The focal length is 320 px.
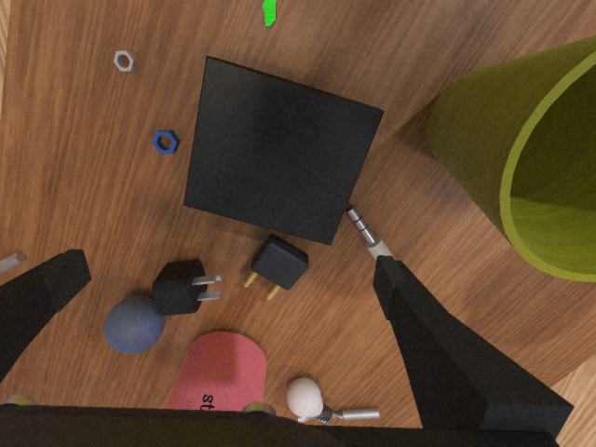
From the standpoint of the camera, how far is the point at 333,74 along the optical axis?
17.3cm

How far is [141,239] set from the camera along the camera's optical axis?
21.6 centimetres

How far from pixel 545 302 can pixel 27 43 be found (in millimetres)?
365

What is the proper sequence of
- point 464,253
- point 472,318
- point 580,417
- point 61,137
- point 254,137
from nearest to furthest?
1. point 254,137
2. point 61,137
3. point 464,253
4. point 472,318
5. point 580,417

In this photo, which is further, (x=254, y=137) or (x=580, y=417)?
(x=580, y=417)

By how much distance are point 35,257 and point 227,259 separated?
5.59 inches

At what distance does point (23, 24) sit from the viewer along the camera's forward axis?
0.162 metres

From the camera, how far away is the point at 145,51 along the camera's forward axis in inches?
6.59

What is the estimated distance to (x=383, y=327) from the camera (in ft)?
0.812

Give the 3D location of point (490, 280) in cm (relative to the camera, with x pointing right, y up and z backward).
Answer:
(13.4, -4.0, -22.9)

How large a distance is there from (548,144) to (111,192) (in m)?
0.252

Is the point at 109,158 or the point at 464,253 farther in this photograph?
the point at 464,253

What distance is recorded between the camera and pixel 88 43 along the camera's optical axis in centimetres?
16.6

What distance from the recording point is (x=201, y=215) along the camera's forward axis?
0.208 metres

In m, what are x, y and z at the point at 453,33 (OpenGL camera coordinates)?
(0.078, 0.096, -0.165)

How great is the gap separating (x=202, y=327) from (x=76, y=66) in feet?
0.634

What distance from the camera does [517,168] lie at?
17.6 centimetres
